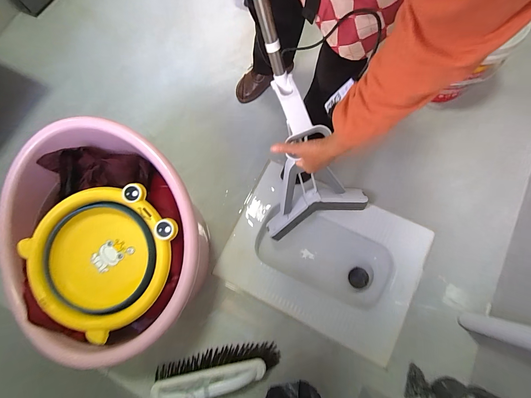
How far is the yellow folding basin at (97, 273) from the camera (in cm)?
60.1
